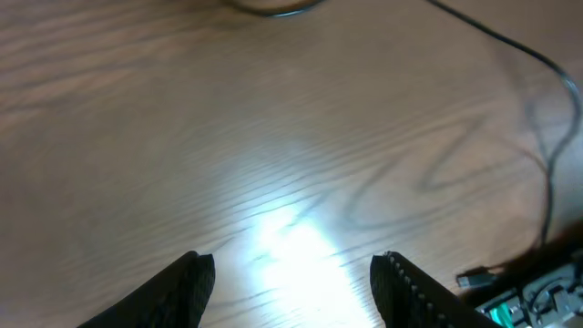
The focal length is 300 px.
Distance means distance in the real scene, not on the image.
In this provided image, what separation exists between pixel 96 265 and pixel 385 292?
297mm

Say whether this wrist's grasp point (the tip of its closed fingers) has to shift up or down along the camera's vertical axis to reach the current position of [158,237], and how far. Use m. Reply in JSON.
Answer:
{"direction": "down", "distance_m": 0.038}

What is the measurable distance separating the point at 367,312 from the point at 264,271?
0.134 meters

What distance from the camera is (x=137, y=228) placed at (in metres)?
0.285

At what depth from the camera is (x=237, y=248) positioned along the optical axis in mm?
306

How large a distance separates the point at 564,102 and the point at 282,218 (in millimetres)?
353

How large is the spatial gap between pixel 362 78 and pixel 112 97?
0.772 ft

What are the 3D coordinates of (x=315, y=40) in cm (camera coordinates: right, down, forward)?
(2.1, -11.9, 28.5)

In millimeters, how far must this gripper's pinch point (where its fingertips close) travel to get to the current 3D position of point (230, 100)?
216

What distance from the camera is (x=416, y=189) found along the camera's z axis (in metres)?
0.329

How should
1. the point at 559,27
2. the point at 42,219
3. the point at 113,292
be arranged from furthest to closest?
the point at 559,27 → the point at 113,292 → the point at 42,219

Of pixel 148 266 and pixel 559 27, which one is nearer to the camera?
pixel 148 266

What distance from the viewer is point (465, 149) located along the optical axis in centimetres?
33.1

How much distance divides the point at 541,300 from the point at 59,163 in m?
0.541

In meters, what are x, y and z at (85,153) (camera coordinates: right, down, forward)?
(-0.190, -0.010, 0.267)

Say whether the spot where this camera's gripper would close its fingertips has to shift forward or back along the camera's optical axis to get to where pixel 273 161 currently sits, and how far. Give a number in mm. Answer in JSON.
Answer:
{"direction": "forward", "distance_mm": 202}

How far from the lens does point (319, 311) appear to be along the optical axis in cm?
33.4

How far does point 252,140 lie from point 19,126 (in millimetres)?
202

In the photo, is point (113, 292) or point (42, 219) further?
point (113, 292)

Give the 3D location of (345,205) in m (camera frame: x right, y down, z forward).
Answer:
(0.056, 0.044, 0.318)

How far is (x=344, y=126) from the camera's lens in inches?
11.95

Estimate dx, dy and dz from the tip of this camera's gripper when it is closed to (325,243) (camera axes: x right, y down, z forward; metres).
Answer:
(0.036, 0.052, 0.226)

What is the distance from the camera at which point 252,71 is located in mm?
280

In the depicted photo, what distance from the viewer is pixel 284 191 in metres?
0.304

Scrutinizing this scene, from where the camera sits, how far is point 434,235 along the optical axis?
0.343m

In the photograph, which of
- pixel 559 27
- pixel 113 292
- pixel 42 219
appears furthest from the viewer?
pixel 559 27
